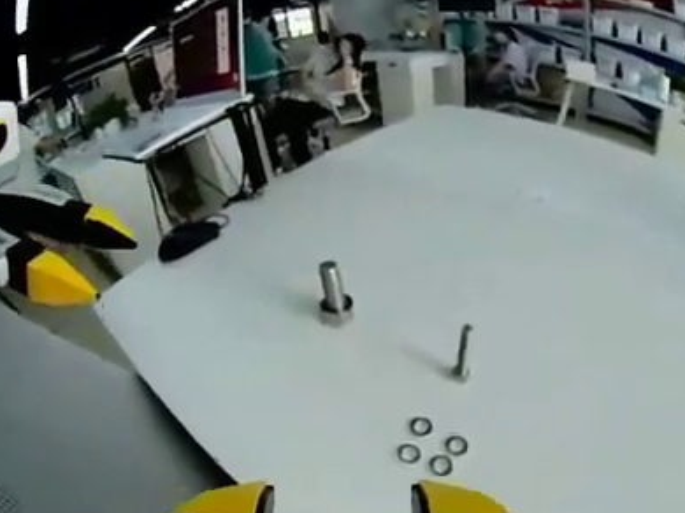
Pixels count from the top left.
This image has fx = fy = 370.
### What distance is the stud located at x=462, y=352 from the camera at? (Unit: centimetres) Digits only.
28.4

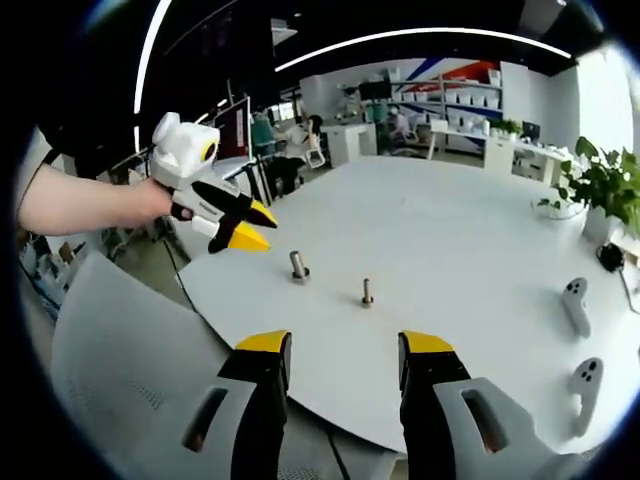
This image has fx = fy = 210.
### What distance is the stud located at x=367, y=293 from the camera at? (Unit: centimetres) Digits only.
32.7

